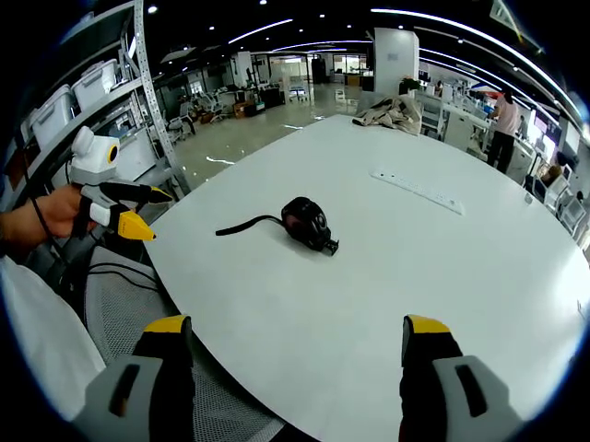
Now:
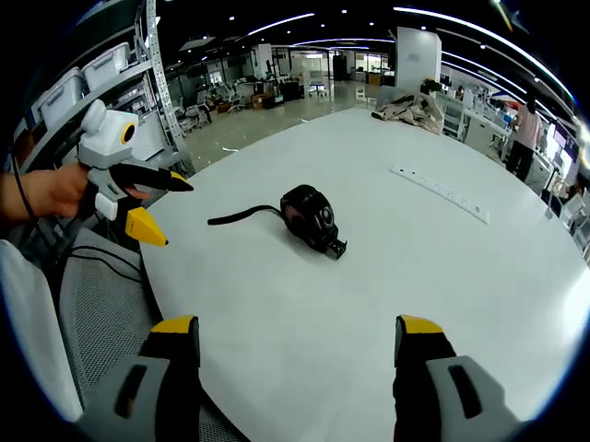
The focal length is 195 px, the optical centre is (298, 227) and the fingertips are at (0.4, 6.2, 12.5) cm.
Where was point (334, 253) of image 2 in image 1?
[329, 251]
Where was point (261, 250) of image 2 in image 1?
[267, 253]
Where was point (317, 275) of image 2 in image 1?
[315, 273]
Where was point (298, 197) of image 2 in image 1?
[296, 207]
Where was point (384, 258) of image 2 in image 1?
[371, 253]
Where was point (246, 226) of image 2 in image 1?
[250, 234]
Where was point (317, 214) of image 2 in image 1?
[313, 220]
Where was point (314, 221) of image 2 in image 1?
[312, 226]
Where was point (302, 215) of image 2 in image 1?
[302, 222]
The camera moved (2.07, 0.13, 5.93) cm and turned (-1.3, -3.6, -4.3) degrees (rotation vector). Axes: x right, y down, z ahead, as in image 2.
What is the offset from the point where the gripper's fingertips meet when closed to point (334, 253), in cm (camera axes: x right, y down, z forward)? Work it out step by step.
In image 1: (329, 251)
Lens distortion: small
With the camera's turn undone = (329, 251) rotated by (1.3, 3.6, 4.3) degrees = (340, 250)
Parallax in x = 340 − 334 = 6 px, too small to triangulate
Depth ≈ 29.5 cm
Right of the camera ≈ 5.5 cm
Down from the camera ≈ 4.1 cm
From the fingertips = (right, down, depth) − fingertips = (5.5, 4.1, 29.5) − (0.4, 6.2, 12.5) = (5.1, -2.1, 17.0) cm
Is that point where the fingertips would close? no
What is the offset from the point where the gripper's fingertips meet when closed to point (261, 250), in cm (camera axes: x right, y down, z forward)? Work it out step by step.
In image 1: (267, 253)
Lens distortion: small
With the camera's turn undone = (267, 253) rotated by (1.3, 3.6, 4.3) degrees = (278, 246)
Parallax in x = 278 − 261 = 17 px
Pixels from centre = 278 − 298 = -20 px
Depth = (focal length × move right − pixels from centre × move ahead) ÷ parallax = (195 × 2.07 − (-20) × 5.93) ÷ 17 = (403.65 − (-118.6)) ÷ 17 = 522.25 ÷ 17 = 30.7 cm
Right of the camera ≈ -6.0 cm
Down from the camera ≈ 3.6 cm
From the fingertips = (right, down, depth) − fingertips = (-6.0, 3.6, 30.7) − (0.4, 6.2, 12.5) = (-6.4, -2.6, 18.2) cm
Is that point where the fingertips would close? no
